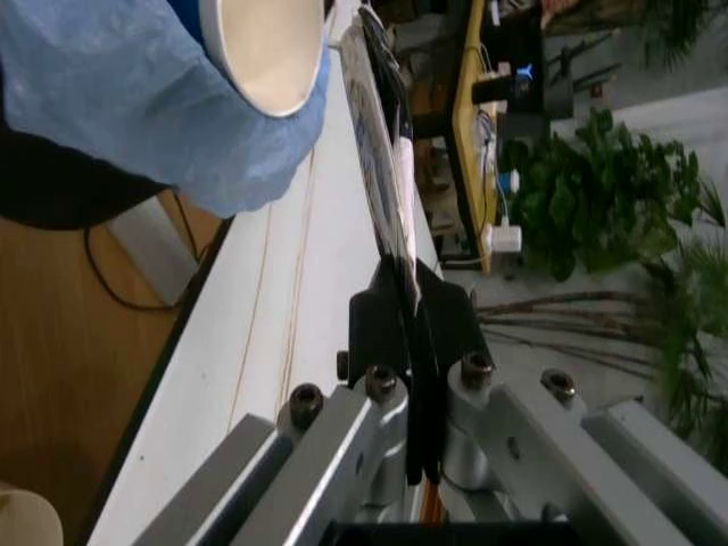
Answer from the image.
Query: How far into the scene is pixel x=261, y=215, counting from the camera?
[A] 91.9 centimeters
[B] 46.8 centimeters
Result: [B] 46.8 centimeters
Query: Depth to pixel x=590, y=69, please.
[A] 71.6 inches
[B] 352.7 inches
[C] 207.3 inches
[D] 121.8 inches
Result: [D] 121.8 inches
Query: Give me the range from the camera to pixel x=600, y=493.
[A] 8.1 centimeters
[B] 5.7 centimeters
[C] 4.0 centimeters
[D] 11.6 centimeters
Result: [B] 5.7 centimeters
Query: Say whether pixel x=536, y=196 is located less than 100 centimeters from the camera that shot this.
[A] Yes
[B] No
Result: [B] No
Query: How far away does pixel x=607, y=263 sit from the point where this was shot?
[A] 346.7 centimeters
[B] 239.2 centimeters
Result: [B] 239.2 centimeters
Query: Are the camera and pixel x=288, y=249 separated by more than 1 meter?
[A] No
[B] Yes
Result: [A] No
